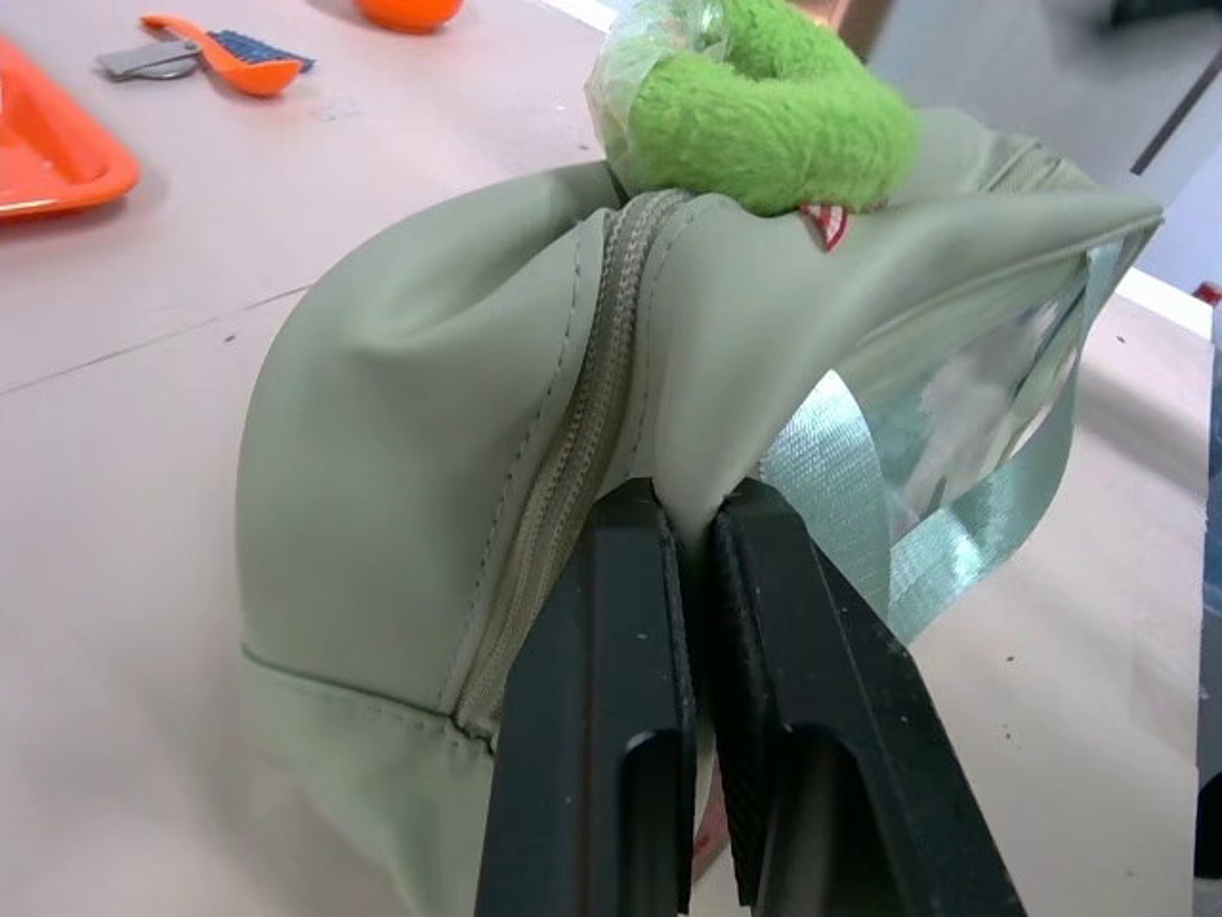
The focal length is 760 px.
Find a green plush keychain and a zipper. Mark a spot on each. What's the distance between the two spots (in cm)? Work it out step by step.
Green plush keychain: pixel (739, 100), depth ≈ 11.1 cm
Zipper: pixel (569, 476), depth ≈ 10.8 cm
Difference in the image plane ≈ 6.1 cm
Depth difference = 11.1 - 10.8 = 0.3 cm
Straight-line distance = √(difference in the image plane² + depth difference²) = √(6.1² + 0.3²) = 6.1 cm
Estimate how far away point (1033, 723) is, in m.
0.264
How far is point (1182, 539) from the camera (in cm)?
36.9
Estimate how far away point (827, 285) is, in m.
0.104
